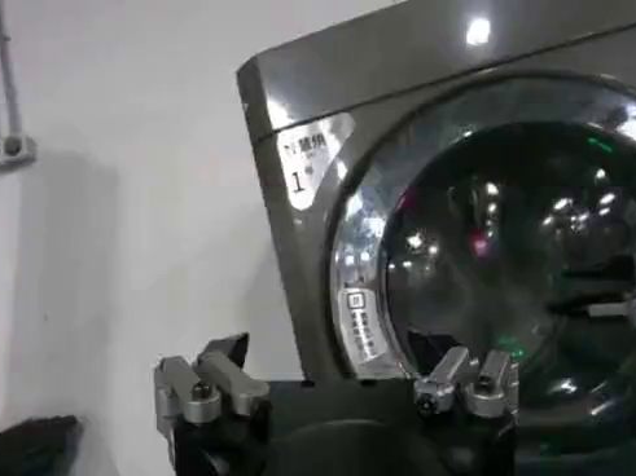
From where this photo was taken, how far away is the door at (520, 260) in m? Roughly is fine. About 0.6 m.
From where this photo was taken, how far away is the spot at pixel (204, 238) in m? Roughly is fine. About 1.5 m.
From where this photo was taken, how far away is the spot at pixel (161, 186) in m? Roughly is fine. About 1.5 m.
